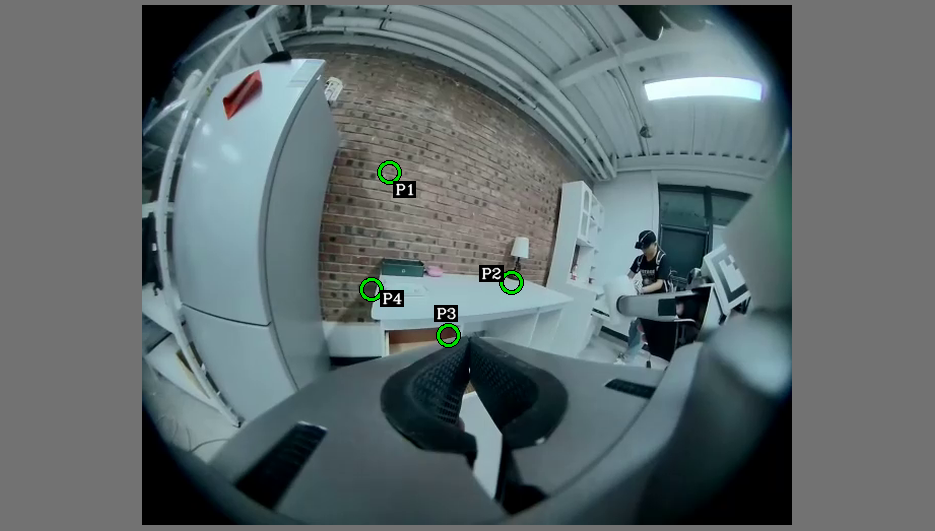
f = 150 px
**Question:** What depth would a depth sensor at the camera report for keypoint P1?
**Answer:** ~33.8 inches

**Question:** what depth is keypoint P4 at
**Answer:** ~36.9 inches

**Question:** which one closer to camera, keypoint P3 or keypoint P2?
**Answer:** keypoint P3

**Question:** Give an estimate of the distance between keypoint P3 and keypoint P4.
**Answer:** ~25.1 inches

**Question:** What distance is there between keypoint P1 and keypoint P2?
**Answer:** ~48.3 inches

